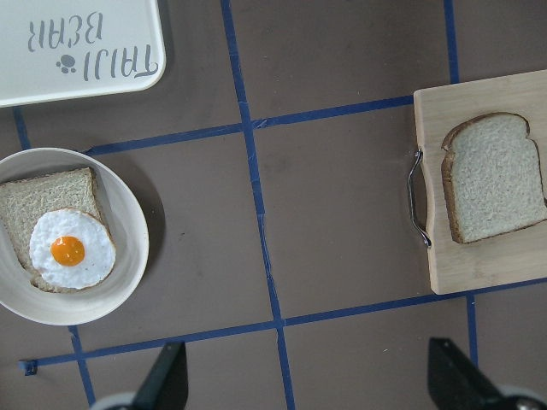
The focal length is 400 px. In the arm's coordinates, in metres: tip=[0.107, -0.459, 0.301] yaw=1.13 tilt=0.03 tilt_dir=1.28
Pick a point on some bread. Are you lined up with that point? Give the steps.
Bread: at (492, 187)
Spot straight below the gripper: (277, 227)
Offset right in the image: about 0.239 m
Offset up in the image: about 0.042 m
Image right, in the arm's axes = (cos(yaw), sin(yaw)) = (cos(1.13), sin(1.13)) = (0.427, 0.904)
Image up, in the arm's axes = (-sin(yaw), cos(yaw)) = (-0.904, 0.427)
Move = offset right * image right + offset up * image up = 0.239 * (0.427, 0.904) + 0.042 * (-0.904, 0.427) = (0.064, 0.234) m
Target = tip + move = (0.107, -0.459) + (0.064, 0.234) = (0.171, -0.225) m
Distance to move = sqrt(0.064^2 + 0.234^2) = 0.243 m
Lined up (within 0.02 m)? 0.243 >= 0.02, so no
